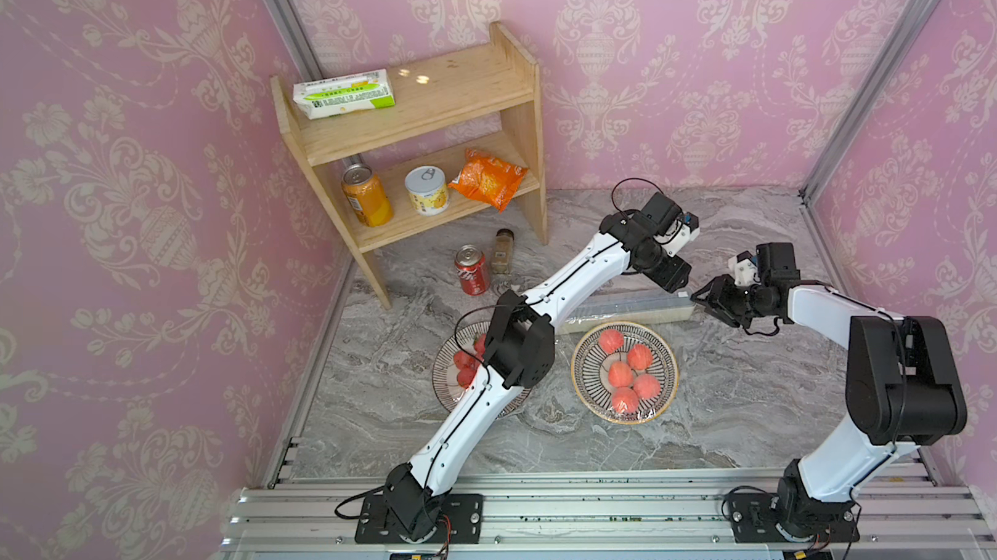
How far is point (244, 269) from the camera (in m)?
0.79
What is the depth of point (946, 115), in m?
0.83
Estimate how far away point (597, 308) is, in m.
0.94
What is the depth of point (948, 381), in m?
0.48
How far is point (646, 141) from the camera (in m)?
1.14
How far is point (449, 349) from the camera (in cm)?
91.9
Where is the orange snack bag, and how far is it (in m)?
(483, 177), 0.890 m
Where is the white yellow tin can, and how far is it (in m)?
(426, 184), 0.870 m
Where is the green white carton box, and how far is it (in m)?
(361, 91), 0.723 m
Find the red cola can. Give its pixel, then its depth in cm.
(471, 265), 95.2 cm
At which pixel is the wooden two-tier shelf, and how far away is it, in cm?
(460, 141), 112.8 cm
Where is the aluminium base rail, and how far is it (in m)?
(586, 532), 0.743 m
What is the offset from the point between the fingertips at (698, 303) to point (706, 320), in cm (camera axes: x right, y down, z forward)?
2.5, 4.1, 2.6
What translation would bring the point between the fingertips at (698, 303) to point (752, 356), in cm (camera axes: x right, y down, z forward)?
10.3, 10.5, -2.6
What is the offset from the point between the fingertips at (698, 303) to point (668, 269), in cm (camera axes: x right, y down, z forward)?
-8.6, -7.7, -10.2
